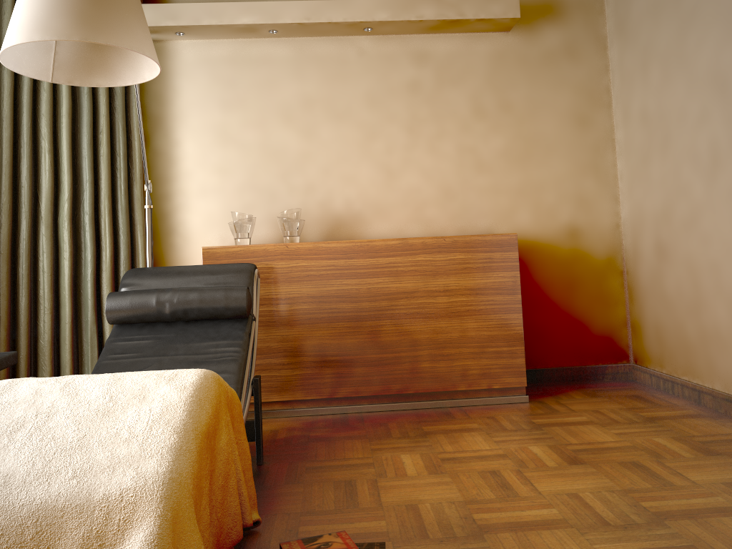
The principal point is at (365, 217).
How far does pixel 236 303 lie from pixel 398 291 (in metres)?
1.06

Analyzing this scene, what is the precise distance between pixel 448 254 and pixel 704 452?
1.46 metres

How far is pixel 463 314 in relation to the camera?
334 cm

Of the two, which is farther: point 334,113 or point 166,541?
point 334,113

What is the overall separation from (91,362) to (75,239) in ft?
2.10

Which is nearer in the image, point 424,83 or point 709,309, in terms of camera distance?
point 709,309

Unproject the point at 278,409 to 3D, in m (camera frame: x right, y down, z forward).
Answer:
(-0.45, 0.99, 3.28)

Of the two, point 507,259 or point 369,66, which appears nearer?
point 507,259

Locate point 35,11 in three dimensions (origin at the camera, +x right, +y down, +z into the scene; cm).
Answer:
(-91, -57, 174)

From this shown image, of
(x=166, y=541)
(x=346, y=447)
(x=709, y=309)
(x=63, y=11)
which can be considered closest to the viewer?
(x=166, y=541)

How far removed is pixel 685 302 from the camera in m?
3.23

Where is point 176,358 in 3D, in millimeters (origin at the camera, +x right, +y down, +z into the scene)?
(-715, 533, 2388)

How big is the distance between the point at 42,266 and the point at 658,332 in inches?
129

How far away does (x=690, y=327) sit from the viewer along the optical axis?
3.18 m

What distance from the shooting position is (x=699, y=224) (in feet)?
10.1

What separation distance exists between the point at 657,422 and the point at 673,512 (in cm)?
105

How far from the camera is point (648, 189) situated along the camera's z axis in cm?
355

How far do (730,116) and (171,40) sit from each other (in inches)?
119

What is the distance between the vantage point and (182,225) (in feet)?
12.2

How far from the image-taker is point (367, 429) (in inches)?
116

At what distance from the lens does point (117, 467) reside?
4.13ft

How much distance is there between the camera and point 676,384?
3330 mm

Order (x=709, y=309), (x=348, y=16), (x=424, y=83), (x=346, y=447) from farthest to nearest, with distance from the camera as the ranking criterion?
(x=424, y=83)
(x=348, y=16)
(x=709, y=309)
(x=346, y=447)
